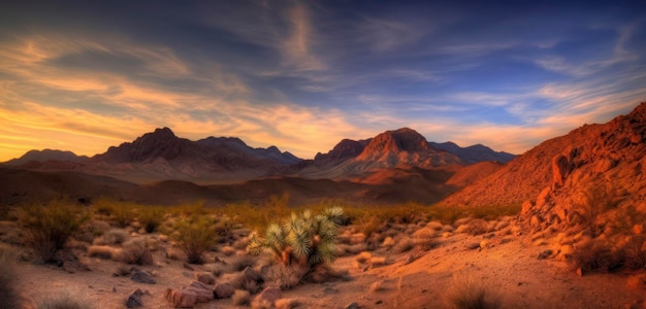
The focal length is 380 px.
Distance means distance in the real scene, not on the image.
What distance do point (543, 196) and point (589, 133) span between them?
39237 millimetres

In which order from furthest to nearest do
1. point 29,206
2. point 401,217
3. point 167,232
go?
1. point 401,217
2. point 167,232
3. point 29,206

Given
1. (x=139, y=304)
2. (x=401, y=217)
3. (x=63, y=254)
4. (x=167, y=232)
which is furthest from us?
(x=401, y=217)

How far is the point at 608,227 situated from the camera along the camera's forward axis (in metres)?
9.08

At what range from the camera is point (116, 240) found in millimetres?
16766

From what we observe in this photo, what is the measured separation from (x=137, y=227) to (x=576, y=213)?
72.7 ft

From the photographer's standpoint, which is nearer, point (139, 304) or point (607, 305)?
point (607, 305)

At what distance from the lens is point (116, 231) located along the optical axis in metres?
18.2

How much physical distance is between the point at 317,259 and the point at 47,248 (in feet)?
27.3

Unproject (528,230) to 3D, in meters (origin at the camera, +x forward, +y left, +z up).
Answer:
(12.23, -6.55, -2.41)

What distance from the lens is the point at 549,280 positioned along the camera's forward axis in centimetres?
816

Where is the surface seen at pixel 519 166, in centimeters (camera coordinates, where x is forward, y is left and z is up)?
(5753, -2939, -177)

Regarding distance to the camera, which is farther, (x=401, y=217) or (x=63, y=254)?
(x=401, y=217)

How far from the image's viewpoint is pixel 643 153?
1180 centimetres

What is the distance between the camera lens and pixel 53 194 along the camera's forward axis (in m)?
54.5

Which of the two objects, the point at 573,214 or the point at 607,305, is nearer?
the point at 607,305

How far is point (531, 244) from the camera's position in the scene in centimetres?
1082

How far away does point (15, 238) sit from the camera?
45.6 ft

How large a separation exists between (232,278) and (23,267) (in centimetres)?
568

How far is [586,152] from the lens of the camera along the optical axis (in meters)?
14.3

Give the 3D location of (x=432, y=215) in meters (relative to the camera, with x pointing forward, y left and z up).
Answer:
(25.11, -7.17, -4.01)

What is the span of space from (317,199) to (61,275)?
61.7 metres

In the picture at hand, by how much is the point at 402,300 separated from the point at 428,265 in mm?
3068
